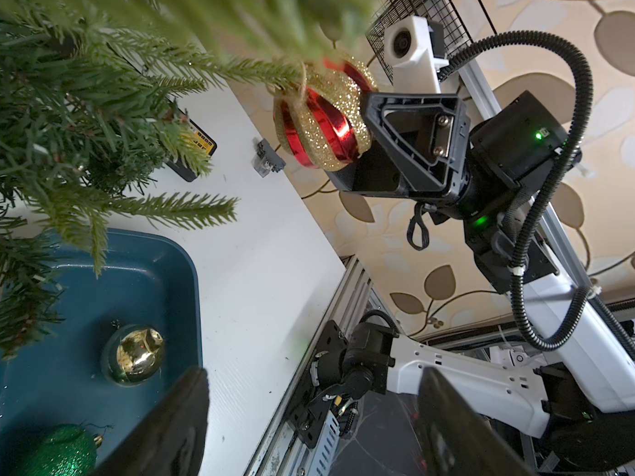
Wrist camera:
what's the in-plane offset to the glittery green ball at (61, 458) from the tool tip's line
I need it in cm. 19.5 cm to the left, then 17.8 cm down
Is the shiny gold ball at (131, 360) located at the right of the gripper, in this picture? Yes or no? no
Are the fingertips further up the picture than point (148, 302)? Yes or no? no
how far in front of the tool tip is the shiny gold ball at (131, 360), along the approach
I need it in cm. 14.5 cm
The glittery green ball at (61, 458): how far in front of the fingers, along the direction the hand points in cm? 6.6 cm
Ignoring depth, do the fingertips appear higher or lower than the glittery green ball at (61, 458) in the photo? higher
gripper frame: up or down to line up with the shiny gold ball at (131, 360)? down
